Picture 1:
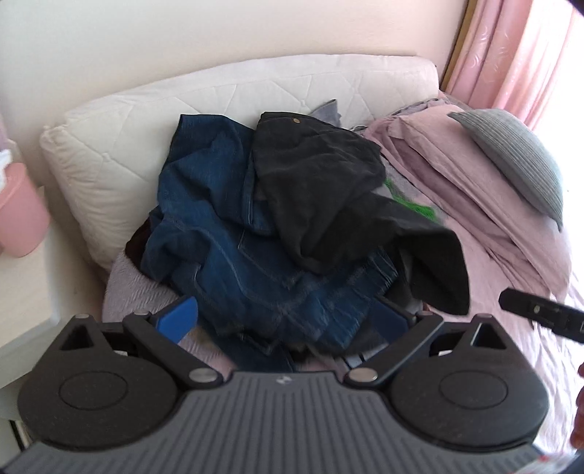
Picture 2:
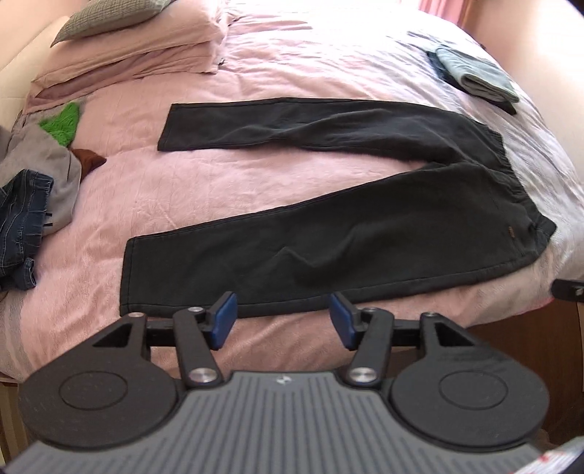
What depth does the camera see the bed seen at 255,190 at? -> Roughly 46.1cm from the viewpoint.
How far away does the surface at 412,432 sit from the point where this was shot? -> Estimated at 4.0cm.
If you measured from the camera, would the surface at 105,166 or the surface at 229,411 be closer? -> The nearer one is the surface at 229,411.
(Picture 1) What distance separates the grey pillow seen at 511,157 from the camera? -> It's roughly 51.3cm from the lens.
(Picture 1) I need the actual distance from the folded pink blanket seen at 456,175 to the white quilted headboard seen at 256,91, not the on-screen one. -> Best guess: 57.3cm.
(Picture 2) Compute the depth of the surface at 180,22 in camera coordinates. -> Around 57.3cm.
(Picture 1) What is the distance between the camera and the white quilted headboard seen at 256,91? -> Its depth is about 54.2cm.
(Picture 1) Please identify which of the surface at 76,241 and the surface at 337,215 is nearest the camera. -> The surface at 337,215.
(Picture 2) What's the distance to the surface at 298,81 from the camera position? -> Looks like 62.0cm.
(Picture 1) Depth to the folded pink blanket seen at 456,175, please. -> The depth is 63.7cm.
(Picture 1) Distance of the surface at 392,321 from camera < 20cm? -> yes
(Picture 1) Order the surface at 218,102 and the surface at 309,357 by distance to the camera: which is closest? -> That's the surface at 309,357.
